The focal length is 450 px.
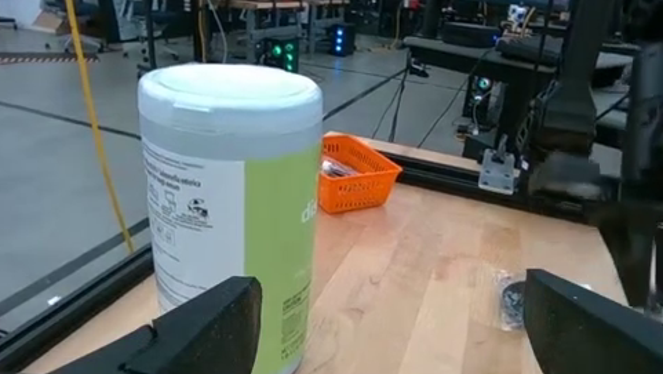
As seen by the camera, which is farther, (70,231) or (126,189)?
(126,189)

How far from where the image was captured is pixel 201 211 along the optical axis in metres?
0.248

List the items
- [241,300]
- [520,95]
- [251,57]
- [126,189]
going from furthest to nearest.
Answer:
[251,57]
[126,189]
[520,95]
[241,300]

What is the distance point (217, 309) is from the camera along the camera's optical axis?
8.1cm

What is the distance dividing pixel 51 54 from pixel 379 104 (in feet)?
12.173

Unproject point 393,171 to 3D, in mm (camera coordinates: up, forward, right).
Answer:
(19, 587, 82)

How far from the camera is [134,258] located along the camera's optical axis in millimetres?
436

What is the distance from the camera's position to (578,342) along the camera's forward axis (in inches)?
3.16

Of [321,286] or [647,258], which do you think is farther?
[321,286]

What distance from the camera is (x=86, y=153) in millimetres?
2853

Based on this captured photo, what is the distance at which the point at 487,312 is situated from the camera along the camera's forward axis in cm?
42.2

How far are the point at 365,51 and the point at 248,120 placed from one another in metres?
6.284

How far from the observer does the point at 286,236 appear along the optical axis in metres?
0.273

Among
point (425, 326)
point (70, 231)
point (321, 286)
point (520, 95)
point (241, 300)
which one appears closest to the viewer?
point (241, 300)

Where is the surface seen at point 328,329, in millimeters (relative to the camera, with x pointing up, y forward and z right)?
(-125, 388, -2)

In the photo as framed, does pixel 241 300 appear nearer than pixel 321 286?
Yes

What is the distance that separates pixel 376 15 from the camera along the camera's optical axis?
5749mm

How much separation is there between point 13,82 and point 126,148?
2.068 m

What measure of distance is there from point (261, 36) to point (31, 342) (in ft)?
15.685

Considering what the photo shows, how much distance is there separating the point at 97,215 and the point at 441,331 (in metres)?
2.169

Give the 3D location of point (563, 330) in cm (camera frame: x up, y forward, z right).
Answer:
(-2.9, 8.5, 4.6)

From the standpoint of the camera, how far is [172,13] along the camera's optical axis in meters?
4.575

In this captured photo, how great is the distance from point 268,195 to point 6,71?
17.772 ft
